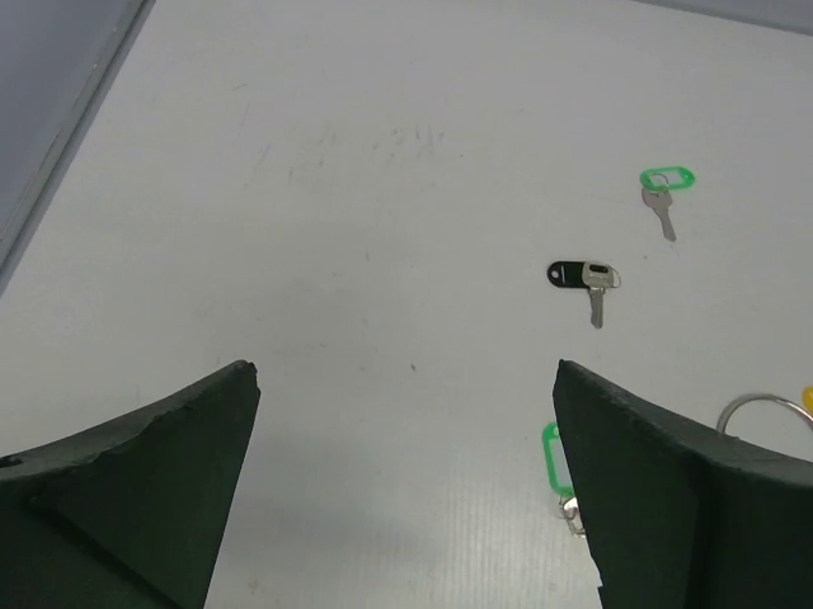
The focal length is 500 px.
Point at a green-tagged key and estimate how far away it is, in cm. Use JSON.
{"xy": [557, 485], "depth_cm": 32.5}
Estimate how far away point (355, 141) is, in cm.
41.6
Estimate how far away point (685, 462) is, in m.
0.079
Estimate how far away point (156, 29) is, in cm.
44.6
